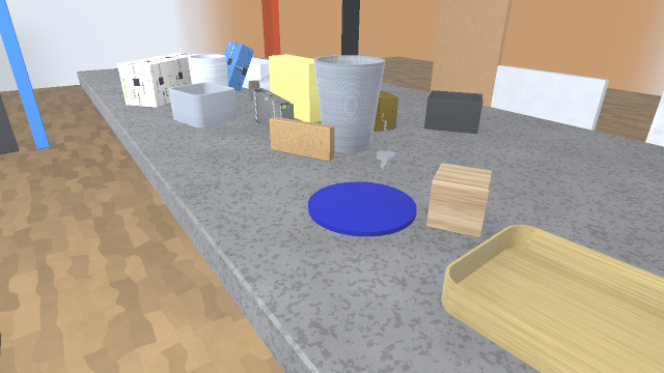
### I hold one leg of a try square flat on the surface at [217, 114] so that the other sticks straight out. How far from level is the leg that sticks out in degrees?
0

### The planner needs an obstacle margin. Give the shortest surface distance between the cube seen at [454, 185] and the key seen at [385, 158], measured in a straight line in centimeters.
8.4

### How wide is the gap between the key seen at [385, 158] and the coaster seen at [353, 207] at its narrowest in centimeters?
4.4

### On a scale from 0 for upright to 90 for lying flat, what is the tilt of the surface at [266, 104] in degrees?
1

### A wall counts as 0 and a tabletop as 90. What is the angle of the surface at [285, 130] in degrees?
0

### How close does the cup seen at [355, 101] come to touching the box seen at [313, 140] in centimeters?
1.6

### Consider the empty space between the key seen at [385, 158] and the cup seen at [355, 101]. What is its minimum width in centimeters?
1.7

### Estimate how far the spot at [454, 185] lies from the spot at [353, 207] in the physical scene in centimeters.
7.9

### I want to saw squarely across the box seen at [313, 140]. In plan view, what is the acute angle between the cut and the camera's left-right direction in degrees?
62

